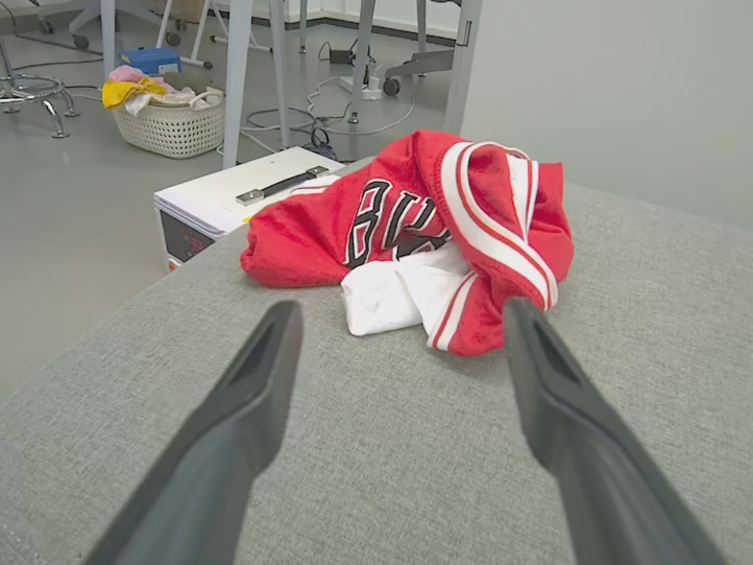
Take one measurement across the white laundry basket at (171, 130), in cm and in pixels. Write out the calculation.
True size ≈ 12.9 cm
Edge pixels: (168, 106), (176, 157)
Size in the image = √((176 - 168)² + (157 - 106)²) = 52 px
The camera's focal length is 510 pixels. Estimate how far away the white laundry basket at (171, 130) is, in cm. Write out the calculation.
Distance from the camera = focal length × true size / size in the image = 510 × 12.9 / 52 = 126.5 cm
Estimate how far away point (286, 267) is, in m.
0.324
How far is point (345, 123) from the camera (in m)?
1.734
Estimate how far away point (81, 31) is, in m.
2.334
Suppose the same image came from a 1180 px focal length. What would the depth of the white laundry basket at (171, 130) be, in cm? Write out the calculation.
Distance from the camera = focal length × true size / size in the image = 1180 × 12.9 / 52 = 292.7 cm
